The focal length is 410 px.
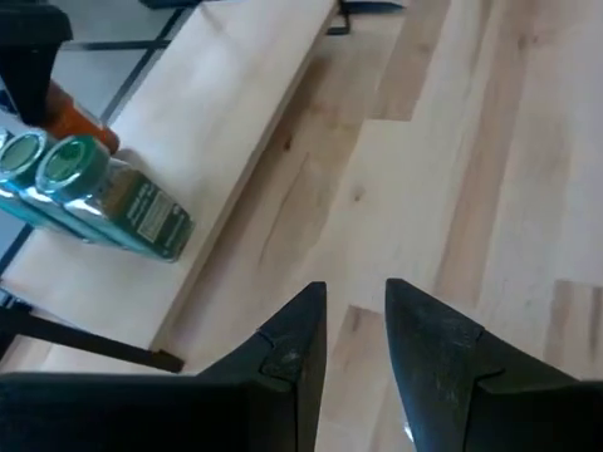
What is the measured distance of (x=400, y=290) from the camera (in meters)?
0.10

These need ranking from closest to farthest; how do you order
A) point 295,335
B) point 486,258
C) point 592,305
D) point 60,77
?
point 295,335, point 592,305, point 486,258, point 60,77

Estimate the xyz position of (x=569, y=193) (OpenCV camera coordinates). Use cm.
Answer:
(19.6, -2.4, 29.0)

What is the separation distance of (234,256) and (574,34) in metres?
0.37

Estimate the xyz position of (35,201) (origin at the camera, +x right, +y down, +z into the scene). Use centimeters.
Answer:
(-18.3, -1.7, 28.5)

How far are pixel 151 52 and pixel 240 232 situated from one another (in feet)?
7.73

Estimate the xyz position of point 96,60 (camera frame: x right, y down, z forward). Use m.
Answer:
(-1.260, -1.014, 2.524)

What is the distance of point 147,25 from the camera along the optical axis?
2.52 meters

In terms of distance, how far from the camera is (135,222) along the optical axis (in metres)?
0.28

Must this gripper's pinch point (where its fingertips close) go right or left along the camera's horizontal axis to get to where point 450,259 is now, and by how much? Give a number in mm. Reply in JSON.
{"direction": "right", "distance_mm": 96}

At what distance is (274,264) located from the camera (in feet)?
1.14

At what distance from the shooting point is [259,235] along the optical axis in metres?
0.37

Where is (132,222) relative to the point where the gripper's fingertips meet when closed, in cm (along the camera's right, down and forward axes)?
(-12.8, -2.2, 17.1)

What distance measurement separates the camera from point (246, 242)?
1.207 feet

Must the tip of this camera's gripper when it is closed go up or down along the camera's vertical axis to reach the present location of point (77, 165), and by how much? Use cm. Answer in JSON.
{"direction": "up", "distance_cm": 5.7}

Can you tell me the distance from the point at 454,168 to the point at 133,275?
27.6cm

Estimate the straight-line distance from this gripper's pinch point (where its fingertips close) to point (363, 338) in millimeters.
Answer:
194

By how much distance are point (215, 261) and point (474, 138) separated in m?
0.25

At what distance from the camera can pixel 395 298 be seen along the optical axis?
0.09 metres

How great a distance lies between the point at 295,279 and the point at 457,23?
0.31m

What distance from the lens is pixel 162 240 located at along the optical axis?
30.6 cm

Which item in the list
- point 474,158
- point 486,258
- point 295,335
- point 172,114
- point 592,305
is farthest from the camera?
point 172,114

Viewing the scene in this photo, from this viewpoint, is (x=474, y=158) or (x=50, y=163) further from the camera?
(x=474, y=158)

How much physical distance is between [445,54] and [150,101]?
0.31m

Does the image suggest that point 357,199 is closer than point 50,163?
No

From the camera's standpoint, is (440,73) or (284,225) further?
(440,73)

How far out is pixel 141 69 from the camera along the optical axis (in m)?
2.29
